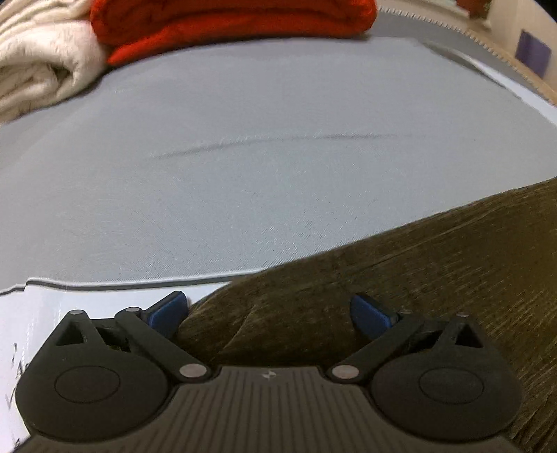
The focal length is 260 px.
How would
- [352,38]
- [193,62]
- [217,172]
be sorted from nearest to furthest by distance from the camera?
[217,172], [193,62], [352,38]

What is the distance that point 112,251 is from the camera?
0.666 feet

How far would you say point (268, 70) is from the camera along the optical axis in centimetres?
36.7

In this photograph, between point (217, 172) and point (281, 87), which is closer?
point (217, 172)

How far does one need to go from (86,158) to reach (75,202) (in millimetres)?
82

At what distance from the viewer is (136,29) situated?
12.99 inches

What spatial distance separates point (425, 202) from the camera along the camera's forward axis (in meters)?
0.216

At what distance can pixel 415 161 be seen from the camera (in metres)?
0.246

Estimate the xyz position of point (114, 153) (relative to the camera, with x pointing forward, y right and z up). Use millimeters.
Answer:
(276, -199, 102)

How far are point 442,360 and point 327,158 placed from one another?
0.224 metres

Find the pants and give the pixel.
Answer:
[383,278]

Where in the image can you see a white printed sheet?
[27, 313]

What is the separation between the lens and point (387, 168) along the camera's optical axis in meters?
0.241

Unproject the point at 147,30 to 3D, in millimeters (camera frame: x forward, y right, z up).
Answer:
(343, -241, 392)

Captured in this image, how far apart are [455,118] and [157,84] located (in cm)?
49.9

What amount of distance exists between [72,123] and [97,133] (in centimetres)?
12.5

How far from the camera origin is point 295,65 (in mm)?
377

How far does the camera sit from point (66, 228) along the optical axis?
218mm

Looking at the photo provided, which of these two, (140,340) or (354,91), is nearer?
(140,340)
